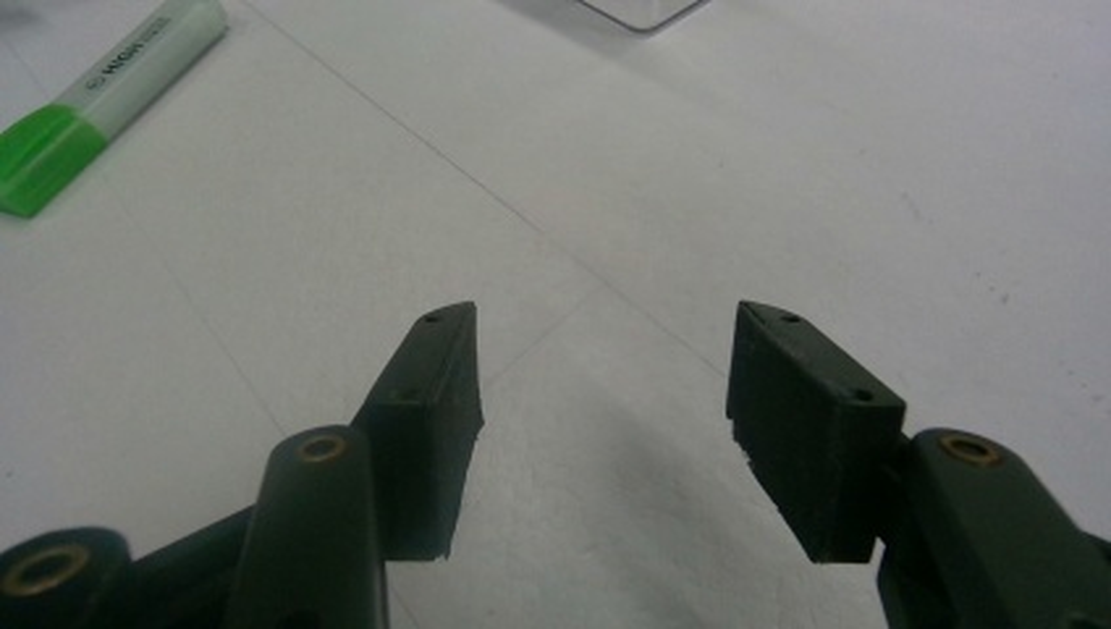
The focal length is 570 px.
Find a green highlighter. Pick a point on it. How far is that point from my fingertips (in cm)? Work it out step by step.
Where the fingertips would meet: at (599, 347), depth ≈ 11.2 cm
Green highlighter: at (56, 140), depth ≈ 19.9 cm
Forward = object depth − fingertip depth = 19.9 − 11.2 = 8.7 cm
Right of the fingertips ≈ -18.4 cm
Down from the fingertips ≈ -6.8 cm
Straight-line distance = √(forward² + right² + down²) = √(8.7² + (-18.4)² + (-6.8)²) = 21.5 cm
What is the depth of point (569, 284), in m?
0.17
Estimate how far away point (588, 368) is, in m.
0.15
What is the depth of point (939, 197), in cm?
17.5
